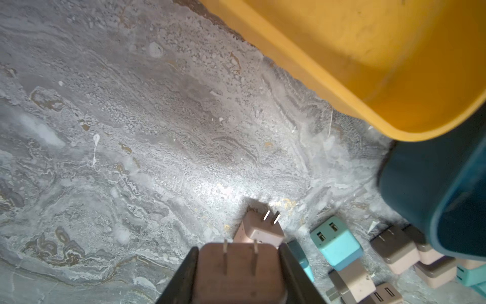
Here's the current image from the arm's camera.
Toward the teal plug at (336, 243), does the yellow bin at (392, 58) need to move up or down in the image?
down
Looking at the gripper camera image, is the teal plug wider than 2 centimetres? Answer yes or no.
Yes
